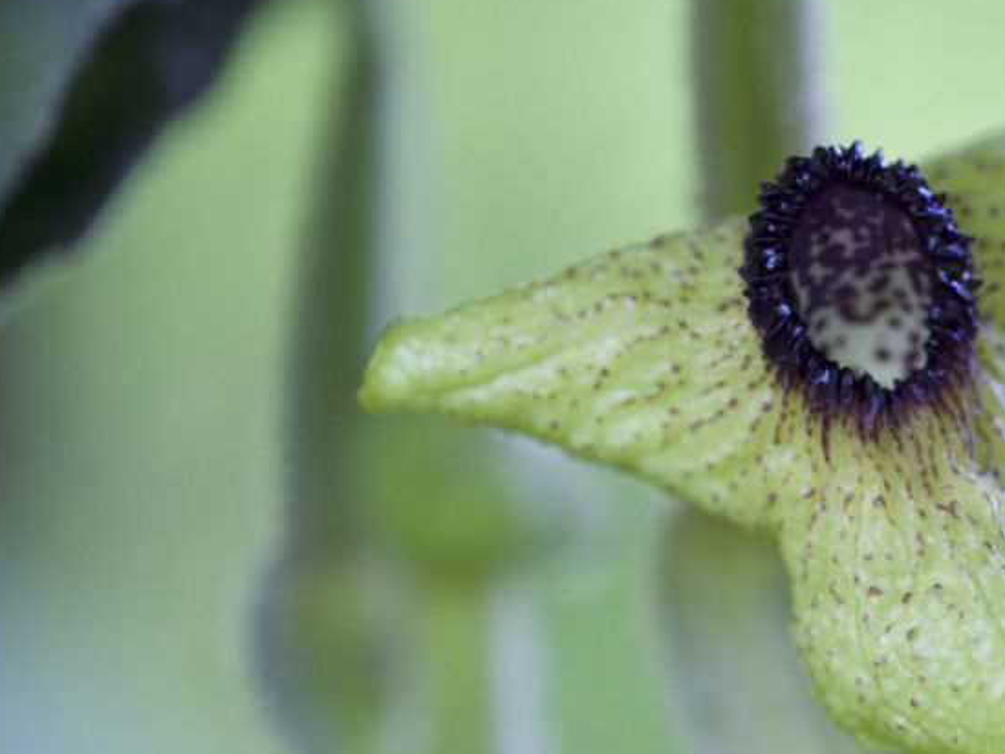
Query: Let me know whether the fuzzy flower tube at (x=866, y=526) is farther from the camera than 19 cm.
Result: No
Query: How much deeper does the surface at (x=432, y=635) sit in the image than the pale green flower at (x=861, y=412)? (in cm)
Result: About 3.7 cm
Query: What's the distance from my viewpoint to the dark purple flower throat at (x=861, y=284)? (in cm)
Result: About 8.7 cm
Query: How far back from the lens is the yellow-green petal lobe at (x=612, y=370)? (in cm)
Result: About 8.5 cm
Query: Tell me the distance from the viewpoint to the surface at (x=947, y=418). (in cm)
Result: About 8.6 cm
Query: Find the distance between the surface at (x=932, y=650) and the camera. (in cm)
Result: About 8.2 cm
Query: Camera-to-surface at (x=680, y=365) range? (in cm)
Result: About 8.5 cm
